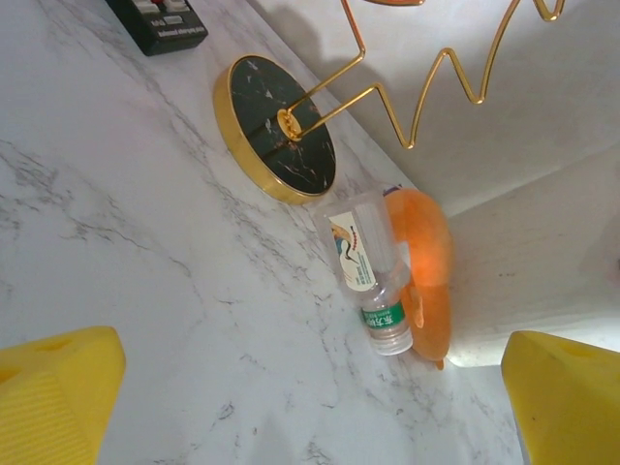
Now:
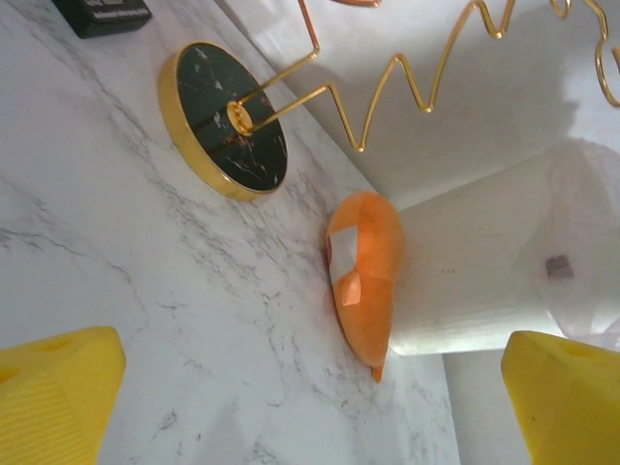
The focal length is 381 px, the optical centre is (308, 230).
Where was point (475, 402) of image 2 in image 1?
hidden
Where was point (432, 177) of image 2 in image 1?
[485, 182]
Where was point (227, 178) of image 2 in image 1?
[279, 182]
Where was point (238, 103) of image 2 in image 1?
[288, 110]
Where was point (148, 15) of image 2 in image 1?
[205, 33]
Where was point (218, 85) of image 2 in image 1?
[268, 94]
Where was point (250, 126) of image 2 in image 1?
[299, 131]
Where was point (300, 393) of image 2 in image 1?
[354, 397]
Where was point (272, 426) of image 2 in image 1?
[327, 427]
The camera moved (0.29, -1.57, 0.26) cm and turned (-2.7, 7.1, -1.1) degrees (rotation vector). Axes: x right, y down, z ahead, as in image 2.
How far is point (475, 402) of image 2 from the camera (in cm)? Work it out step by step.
Same point in image 1: hidden, so can't triangulate
Estimated depth: about 74.2 cm
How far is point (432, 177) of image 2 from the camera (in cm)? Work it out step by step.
Same point in image 1: (485, 182)
Lens distortion: small
With the camera's turn undone = (485, 182) rotated by (2.7, -7.1, 1.1) degrees = (432, 169)
Disparity in y = 169 - 177 = -8 px, too small to triangulate
Estimated depth: about 71.1 cm
